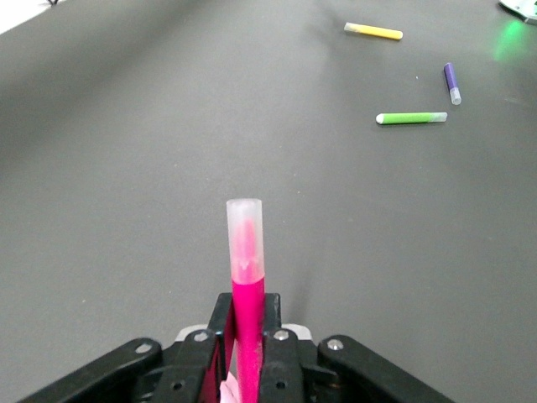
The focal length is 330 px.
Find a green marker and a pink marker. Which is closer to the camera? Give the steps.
Green marker: at (416, 117), depth ≈ 52.7 cm
Pink marker: at (245, 213), depth ≈ 14.6 cm
Compare the depths: 14.6 < 52.7
Closer to the camera: pink marker
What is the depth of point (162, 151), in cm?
41.4
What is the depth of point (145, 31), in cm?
58.0
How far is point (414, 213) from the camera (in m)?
0.416
